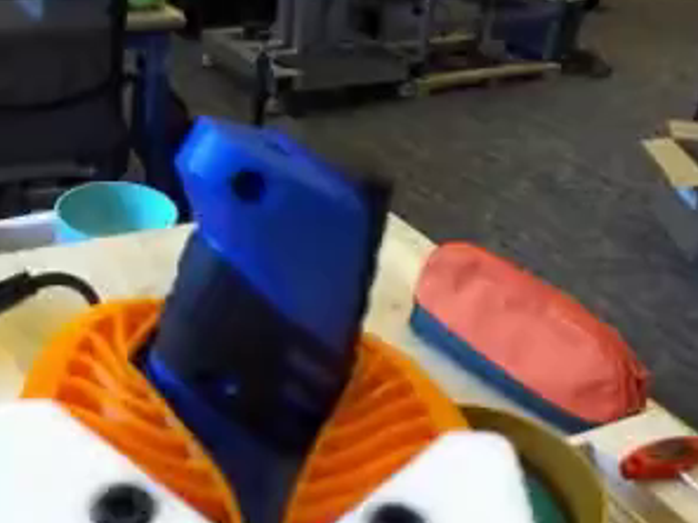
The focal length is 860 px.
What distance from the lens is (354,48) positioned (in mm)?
4558

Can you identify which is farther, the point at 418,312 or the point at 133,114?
the point at 133,114

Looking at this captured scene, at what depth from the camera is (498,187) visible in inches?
141.67

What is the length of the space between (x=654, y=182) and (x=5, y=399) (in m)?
3.545

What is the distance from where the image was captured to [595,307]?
2826mm

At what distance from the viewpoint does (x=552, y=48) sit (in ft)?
16.959

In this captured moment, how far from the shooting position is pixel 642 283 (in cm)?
300.9

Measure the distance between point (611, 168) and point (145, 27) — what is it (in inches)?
96.34

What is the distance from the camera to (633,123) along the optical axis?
4514 mm

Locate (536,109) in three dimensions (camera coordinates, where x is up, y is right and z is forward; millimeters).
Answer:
(775, 940, 4557)

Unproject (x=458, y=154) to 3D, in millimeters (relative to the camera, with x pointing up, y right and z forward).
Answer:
(470, 469, 3875)

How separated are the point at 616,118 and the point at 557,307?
13.214 ft

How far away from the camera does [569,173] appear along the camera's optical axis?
3838 millimetres

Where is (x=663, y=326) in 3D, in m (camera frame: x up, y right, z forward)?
(-0.201, 0.955, 2.771)

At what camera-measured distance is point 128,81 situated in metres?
2.219

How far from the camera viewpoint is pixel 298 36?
14.017 feet

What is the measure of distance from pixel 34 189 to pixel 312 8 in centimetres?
259.7

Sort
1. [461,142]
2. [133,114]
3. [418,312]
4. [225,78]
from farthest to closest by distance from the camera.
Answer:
[225,78]
[461,142]
[133,114]
[418,312]

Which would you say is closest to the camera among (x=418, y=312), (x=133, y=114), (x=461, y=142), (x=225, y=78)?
(x=418, y=312)

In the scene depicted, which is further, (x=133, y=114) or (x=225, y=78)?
(x=225, y=78)

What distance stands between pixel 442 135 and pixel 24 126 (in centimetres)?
253.9

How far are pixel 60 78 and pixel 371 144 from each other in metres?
2.192

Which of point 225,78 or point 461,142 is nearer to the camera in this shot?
point 461,142
